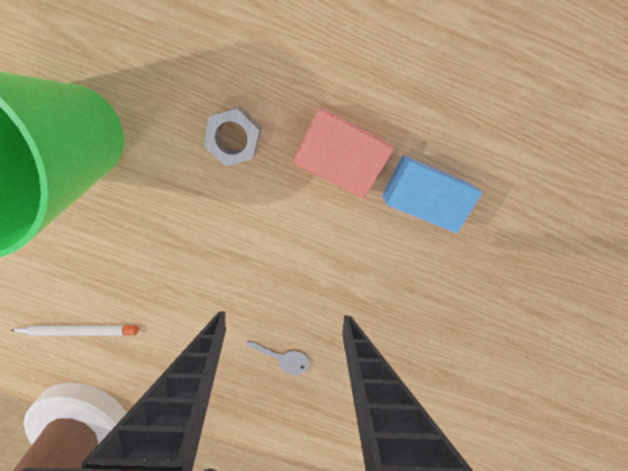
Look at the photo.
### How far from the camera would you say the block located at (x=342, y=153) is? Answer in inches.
~10 in

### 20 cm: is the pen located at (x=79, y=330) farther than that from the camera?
yes

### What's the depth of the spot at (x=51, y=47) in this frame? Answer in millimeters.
~238 mm

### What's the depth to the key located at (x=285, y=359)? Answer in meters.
~0.33 m

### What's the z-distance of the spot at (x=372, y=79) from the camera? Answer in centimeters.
~25 cm

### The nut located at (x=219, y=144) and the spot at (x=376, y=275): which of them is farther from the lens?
the spot at (x=376, y=275)

